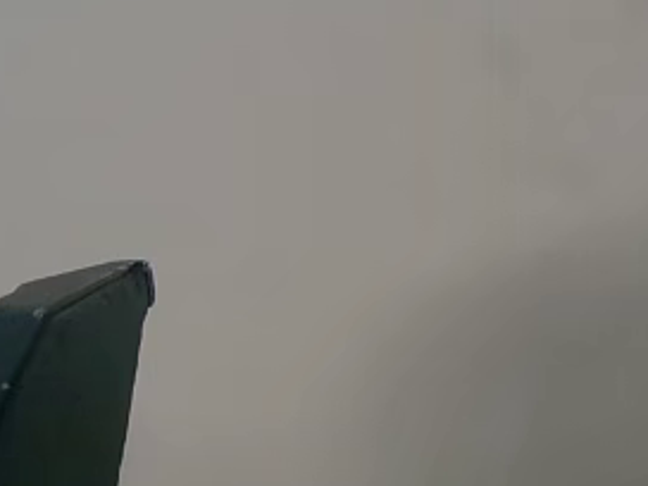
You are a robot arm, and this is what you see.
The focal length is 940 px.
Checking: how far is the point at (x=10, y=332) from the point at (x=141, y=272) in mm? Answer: 29 mm
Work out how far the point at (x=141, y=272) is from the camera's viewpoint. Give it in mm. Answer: 103 mm
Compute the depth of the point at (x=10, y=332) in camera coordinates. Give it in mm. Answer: 75 mm
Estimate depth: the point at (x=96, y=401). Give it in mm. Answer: 86 mm
